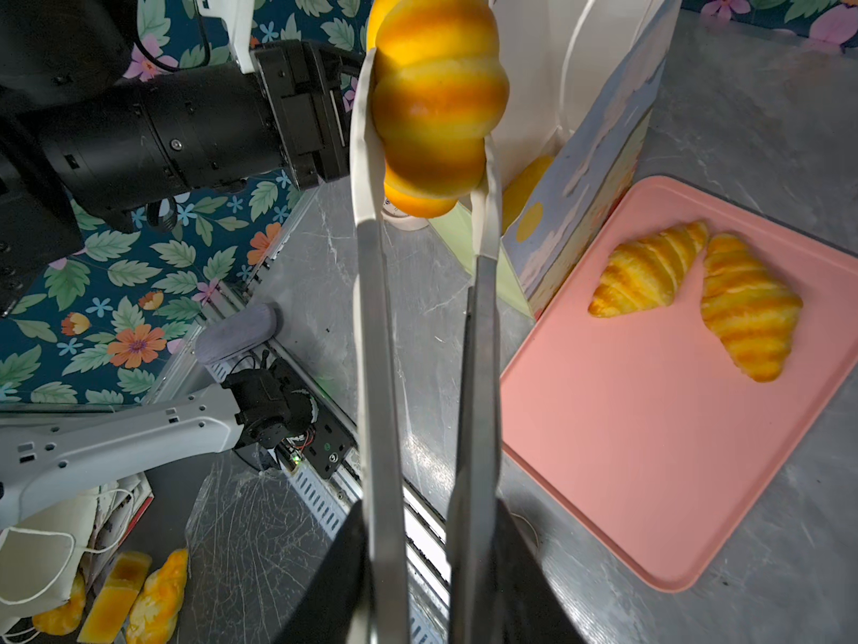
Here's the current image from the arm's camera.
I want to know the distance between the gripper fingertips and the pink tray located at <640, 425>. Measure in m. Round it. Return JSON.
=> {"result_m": 0.41}
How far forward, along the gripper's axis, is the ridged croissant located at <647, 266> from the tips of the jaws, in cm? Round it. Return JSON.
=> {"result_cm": 32}
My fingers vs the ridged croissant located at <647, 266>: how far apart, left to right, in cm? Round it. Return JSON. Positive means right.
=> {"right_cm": 25}
